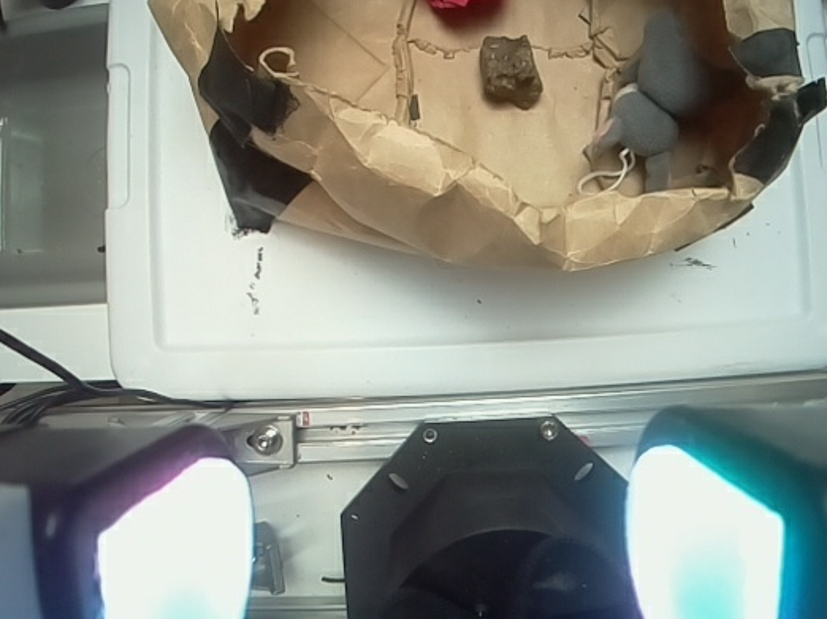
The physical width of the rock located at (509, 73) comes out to 3.0 cm.
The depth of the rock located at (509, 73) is 28.4 cm.
